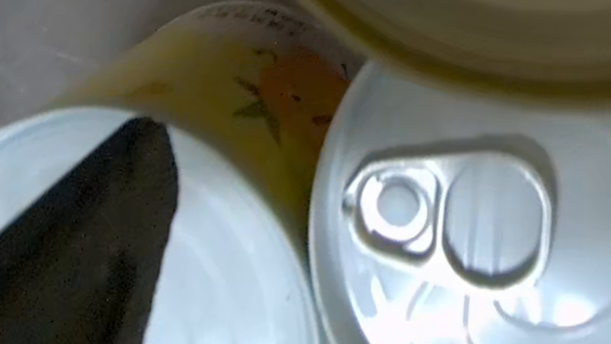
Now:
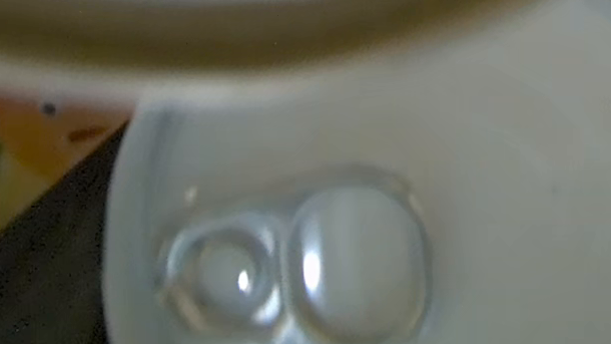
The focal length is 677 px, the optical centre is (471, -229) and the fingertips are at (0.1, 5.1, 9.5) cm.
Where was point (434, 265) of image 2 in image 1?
[551, 228]
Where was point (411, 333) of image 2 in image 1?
[525, 277]
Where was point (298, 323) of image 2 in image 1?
[443, 256]
